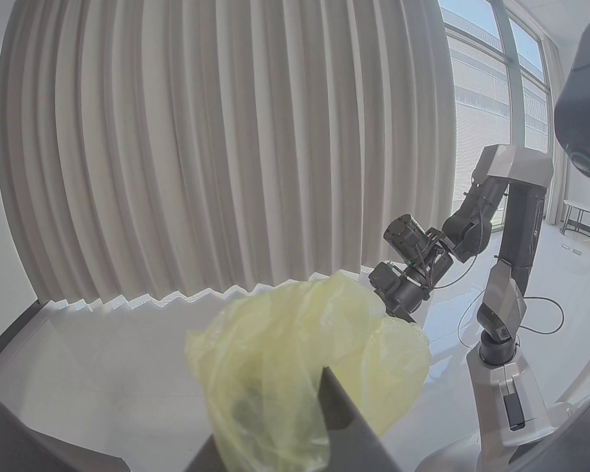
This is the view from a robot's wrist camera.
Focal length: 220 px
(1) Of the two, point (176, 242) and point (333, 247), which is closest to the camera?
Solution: point (176, 242)
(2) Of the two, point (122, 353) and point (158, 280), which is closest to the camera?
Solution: point (122, 353)
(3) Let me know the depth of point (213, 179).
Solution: around 116 centimeters
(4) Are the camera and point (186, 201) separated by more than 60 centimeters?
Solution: yes
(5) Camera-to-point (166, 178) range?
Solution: around 108 centimeters
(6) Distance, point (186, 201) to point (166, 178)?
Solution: around 19 centimeters
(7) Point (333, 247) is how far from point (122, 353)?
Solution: around 140 centimeters
